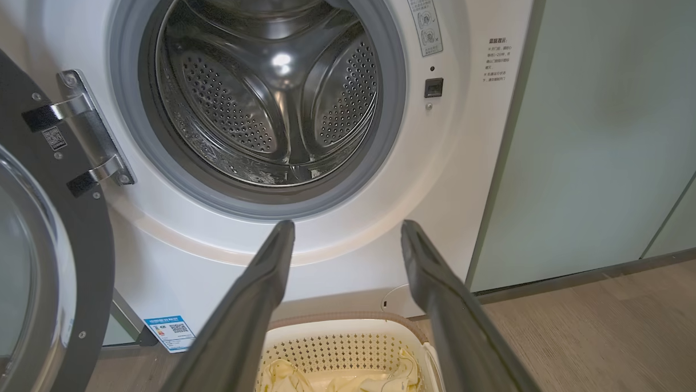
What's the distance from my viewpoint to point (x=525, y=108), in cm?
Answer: 35.1 centimetres
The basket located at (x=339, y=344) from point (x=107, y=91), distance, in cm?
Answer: 49.2 centimetres
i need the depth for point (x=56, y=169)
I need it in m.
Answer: 0.271 metres
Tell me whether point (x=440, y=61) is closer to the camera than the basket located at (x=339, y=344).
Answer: yes
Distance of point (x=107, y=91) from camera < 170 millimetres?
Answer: no
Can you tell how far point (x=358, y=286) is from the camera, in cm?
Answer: 50.7 centimetres
